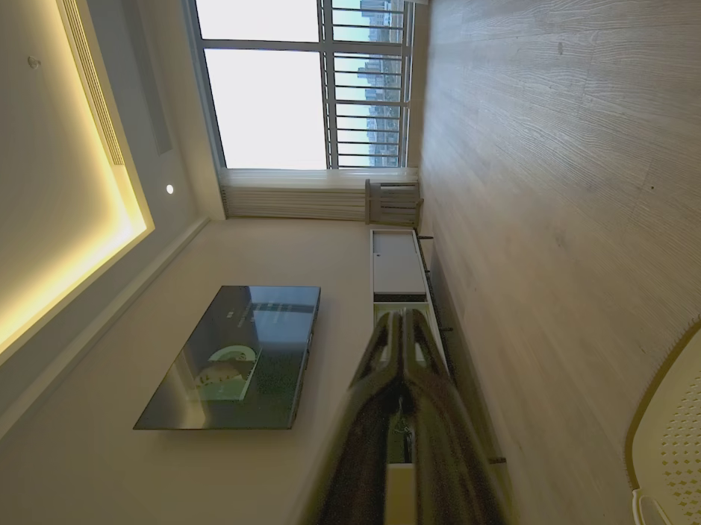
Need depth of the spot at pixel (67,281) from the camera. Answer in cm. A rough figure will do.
277 cm

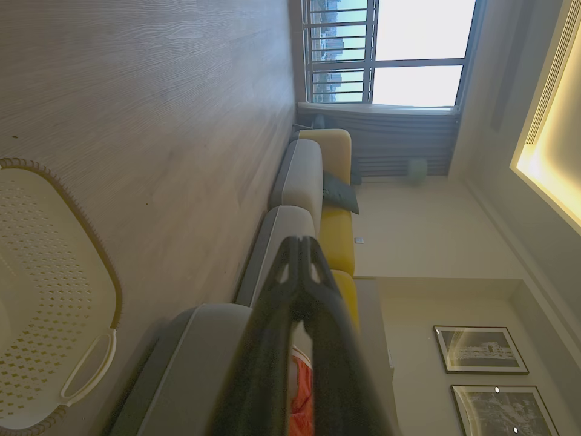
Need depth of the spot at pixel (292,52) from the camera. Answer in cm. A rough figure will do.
341 cm

